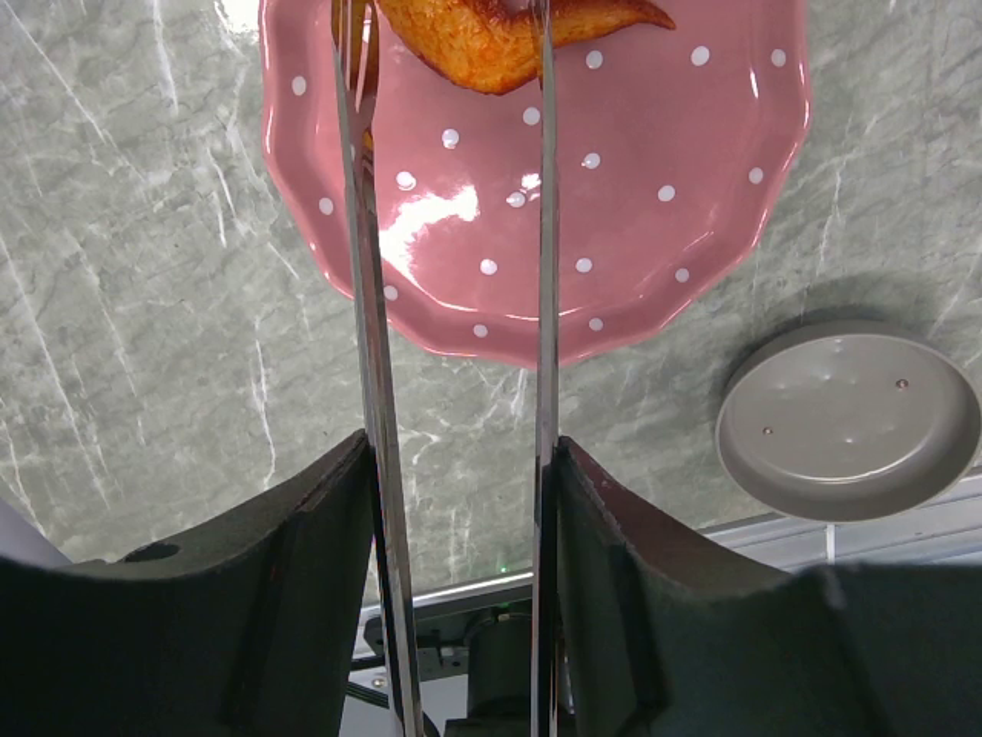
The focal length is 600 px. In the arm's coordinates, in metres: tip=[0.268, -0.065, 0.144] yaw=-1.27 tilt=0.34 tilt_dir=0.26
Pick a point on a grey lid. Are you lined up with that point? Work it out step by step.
Grey lid: at (850, 423)
Going straight down, the gripper lands at: (474, 262)
Offset right in the image ≈ 0.189 m
Offset up in the image ≈ -0.082 m
Image right, in the arm's axes = (cos(yaw), sin(yaw)) = (cos(-1.27), sin(-1.27)) = (0.296, -0.955)
Image up, in the arm's axes = (-sin(yaw), cos(yaw)) = (0.955, 0.296)
Move = offset right · image right + offset up · image up = 0.189 · (0.296, -0.955) + (-0.082) · (0.955, 0.296) = (-0.022, -0.205) m
New position = tip + move = (0.268, -0.065) + (-0.022, -0.205) = (0.246, -0.270) m
Length of the move = √((-0.022)² + (-0.205)²) = 0.206 m
Lined up (within 0.02 m)? 0.206 ≥ 0.02, so no
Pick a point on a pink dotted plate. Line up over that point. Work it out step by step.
Pink dotted plate: at (683, 123)
Going straight down, the gripper lands at: (474, 262)
Offset right in the image ≈ 0.080 m
Offset up in the image ≈ 0.058 m
Image right, in the arm's axes = (cos(yaw), sin(yaw)) = (cos(-1.27), sin(-1.27)) = (0.296, -0.955)
Image up, in the arm's axes = (-sin(yaw), cos(yaw)) = (0.955, 0.296)
Move = offset right · image right + offset up · image up = 0.080 · (0.296, -0.955) + 0.058 · (0.955, 0.296) = (0.079, -0.059) m
New position = tip + move = (0.268, -0.065) + (0.079, -0.059) = (0.347, -0.124) m
Length of the move = √(0.079² + (-0.059)²) = 0.099 m
Lined up already (within 0.02 m)? 0.099 ≥ 0.02, so no
